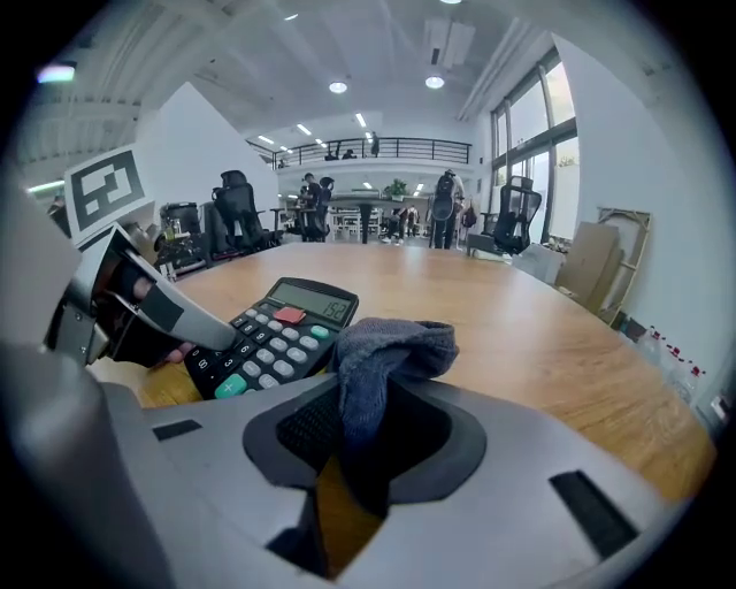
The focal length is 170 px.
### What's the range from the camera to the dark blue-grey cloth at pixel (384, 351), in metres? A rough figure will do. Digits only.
0.08

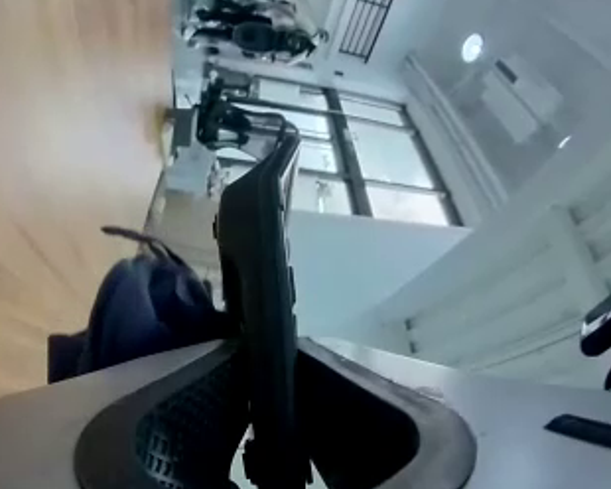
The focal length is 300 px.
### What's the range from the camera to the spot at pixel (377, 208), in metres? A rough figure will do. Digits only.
4.28

